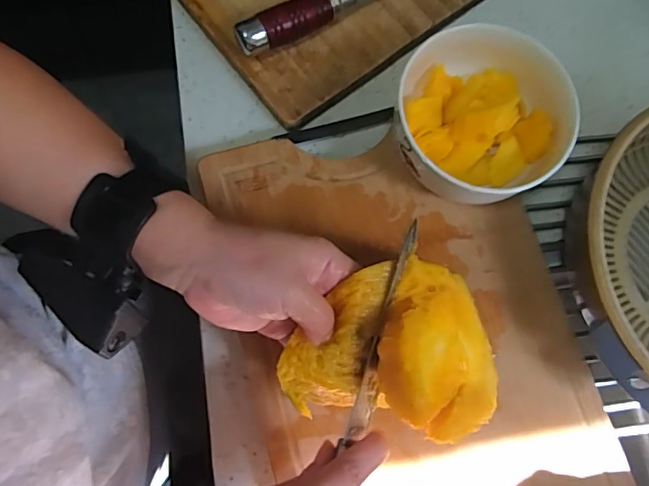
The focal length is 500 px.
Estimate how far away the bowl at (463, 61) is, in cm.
37.3
